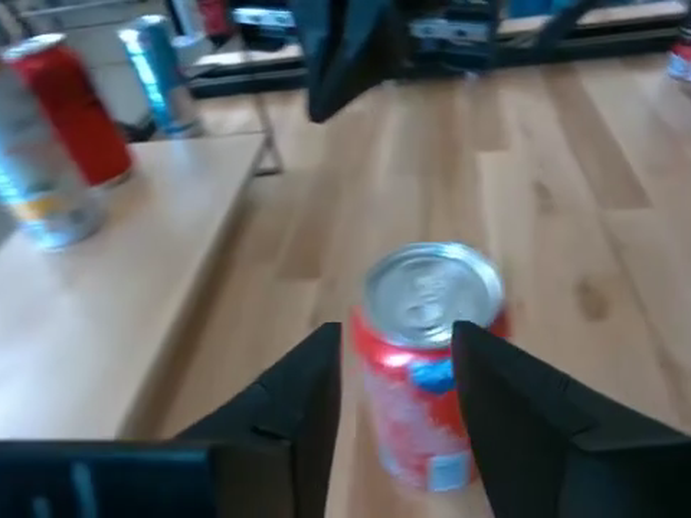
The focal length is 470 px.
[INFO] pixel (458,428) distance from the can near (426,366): 42 mm
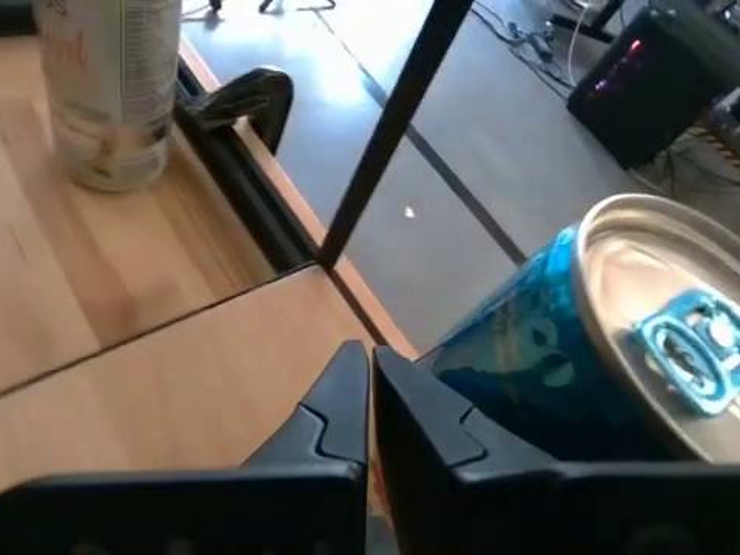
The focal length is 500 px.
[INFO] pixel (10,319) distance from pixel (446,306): 1325 mm
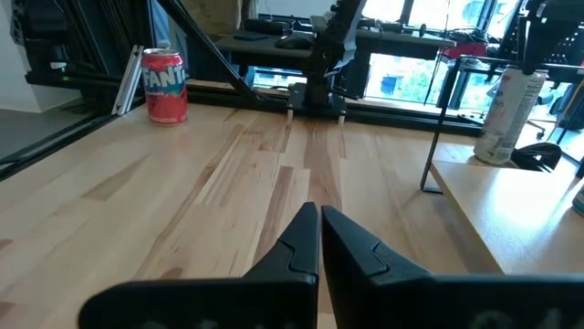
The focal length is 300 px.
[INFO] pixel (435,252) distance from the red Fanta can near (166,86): 456 mm
